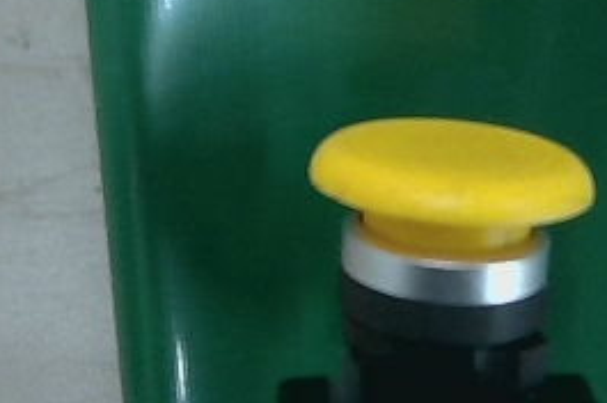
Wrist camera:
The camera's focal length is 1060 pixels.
Prompt: Please estimate the real-world length of the yellow button at (452, 172), taking its longest visible dimension. (Unit: cm) A rough figure will do.
Response: 4

